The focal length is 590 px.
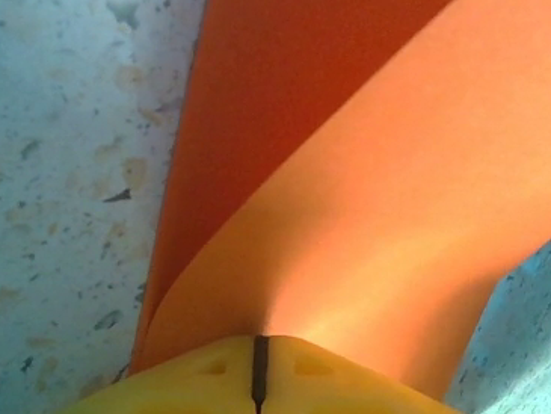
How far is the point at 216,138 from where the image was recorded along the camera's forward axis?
70 mm

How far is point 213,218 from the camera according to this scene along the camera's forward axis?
7.6cm

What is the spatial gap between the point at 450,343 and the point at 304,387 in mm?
83

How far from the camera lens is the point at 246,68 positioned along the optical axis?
2.65 inches

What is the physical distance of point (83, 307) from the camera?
70mm

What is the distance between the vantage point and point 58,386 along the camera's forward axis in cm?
7.3

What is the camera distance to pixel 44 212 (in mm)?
61

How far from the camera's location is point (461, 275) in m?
0.132

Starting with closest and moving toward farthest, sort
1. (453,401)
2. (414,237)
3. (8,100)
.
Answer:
(8,100), (414,237), (453,401)

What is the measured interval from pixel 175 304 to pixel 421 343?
76 millimetres

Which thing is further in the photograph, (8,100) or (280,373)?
(280,373)

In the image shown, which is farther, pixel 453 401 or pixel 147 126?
pixel 453 401

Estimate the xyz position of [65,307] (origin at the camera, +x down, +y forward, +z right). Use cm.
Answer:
(1.2, 6.9, -2.4)

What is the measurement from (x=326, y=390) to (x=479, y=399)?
0.125 metres

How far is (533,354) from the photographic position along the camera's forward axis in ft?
0.644

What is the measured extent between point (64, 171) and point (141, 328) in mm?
27

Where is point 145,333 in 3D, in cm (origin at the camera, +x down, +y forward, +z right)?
(1.7, 7.9, -1.7)

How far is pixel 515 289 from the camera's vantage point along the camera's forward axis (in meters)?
0.160

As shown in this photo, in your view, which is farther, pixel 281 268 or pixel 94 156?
pixel 281 268

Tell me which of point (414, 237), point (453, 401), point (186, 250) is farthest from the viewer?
point (453, 401)

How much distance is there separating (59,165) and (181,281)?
0.083 feet

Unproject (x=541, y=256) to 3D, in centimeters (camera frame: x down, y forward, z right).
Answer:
(1.3, 16.2, 7.1)

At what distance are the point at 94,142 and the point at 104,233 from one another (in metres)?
0.012
